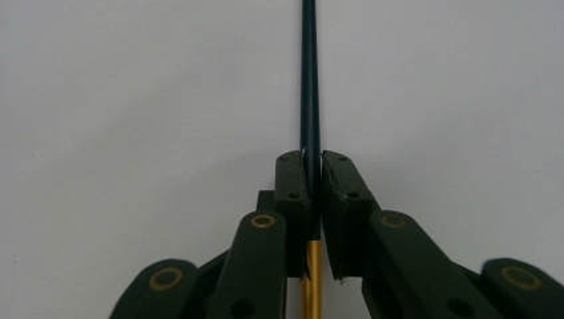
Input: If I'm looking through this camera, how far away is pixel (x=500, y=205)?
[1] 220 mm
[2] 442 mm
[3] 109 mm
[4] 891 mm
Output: 3
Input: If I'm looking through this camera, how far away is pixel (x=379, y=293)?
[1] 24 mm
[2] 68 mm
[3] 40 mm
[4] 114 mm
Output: 2
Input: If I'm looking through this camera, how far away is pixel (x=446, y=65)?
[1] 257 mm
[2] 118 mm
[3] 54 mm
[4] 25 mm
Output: 2
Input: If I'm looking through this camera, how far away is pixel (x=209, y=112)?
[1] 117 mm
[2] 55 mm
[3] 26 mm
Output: 1
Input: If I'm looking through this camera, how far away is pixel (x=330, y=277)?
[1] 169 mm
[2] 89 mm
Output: 2
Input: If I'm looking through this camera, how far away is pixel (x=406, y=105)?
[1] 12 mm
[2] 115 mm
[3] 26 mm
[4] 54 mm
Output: 2
